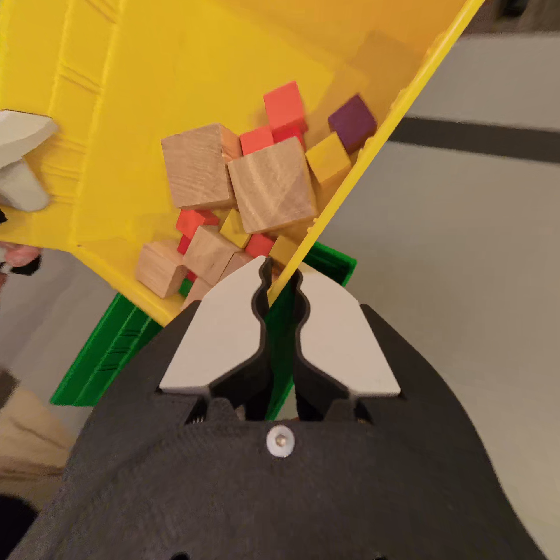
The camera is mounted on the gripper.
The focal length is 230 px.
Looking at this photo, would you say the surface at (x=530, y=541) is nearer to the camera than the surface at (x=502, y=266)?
Yes.

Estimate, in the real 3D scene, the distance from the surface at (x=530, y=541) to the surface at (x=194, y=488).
Approximately 2.3 inches.

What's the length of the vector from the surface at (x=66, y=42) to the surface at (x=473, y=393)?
Just about 17.0 inches.

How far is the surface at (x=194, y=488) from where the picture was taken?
Maybe 1.7 inches.

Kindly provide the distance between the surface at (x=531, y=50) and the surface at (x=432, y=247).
Close to 11.8 inches.

